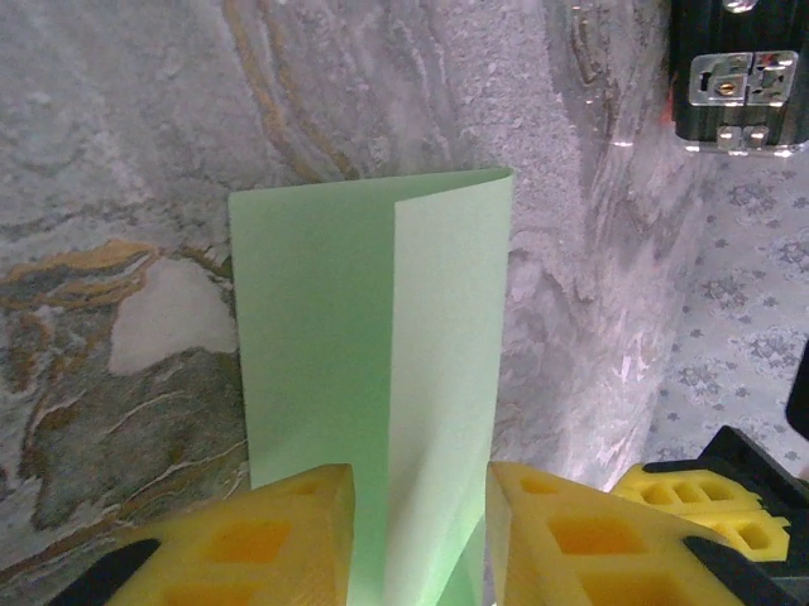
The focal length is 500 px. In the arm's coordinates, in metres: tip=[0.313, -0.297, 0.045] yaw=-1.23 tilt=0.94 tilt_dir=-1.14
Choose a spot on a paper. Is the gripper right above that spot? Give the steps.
Paper: pixel (367, 340)
Where the gripper would land: (389, 475)
Gap right in the picture ≈ 0.000 m
Gap up in the picture ≈ 0.029 m
Picture right, in the arm's axes = (cos(yaw), sin(yaw)) = (cos(-1.23), sin(-1.23)) = (0.334, -0.942)
Picture up, in the arm's axes = (-sin(yaw), cos(yaw)) = (0.942, 0.334)
Move = gap right × picture right + gap up × picture up = 0.000 × (0.334, -0.942) + 0.029 × (0.942, 0.334) = (0.027, 0.010) m
Goal = tip + move = (0.313, -0.297) + (0.027, 0.010) = (0.340, -0.287) m
Length of the move = √(0.027² + 0.010²) = 0.029 m
Lined up (within 0.02 m)? 0.029 ≥ 0.02, so no
